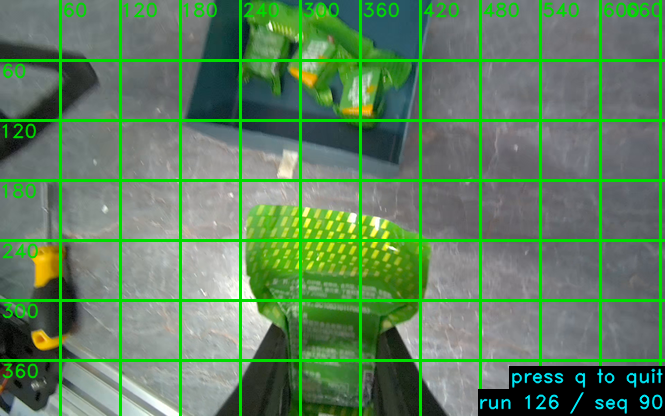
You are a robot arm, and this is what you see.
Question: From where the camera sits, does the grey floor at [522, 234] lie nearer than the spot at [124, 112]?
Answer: yes

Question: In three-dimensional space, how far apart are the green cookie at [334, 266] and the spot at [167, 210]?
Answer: 0.267 metres

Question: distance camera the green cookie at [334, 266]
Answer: 0.083 metres

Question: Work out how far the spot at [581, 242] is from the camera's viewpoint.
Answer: 0.193 metres

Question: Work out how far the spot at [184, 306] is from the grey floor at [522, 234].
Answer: 0.341 metres

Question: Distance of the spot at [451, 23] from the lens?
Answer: 0.225 metres

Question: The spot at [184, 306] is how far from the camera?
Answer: 0.257 metres

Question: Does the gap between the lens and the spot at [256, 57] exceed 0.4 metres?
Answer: no

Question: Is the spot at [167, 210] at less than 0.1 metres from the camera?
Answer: no

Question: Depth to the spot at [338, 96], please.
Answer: 0.239 metres

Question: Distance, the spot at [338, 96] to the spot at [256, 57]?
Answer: 0.093 metres

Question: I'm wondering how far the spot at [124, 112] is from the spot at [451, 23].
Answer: 0.386 metres

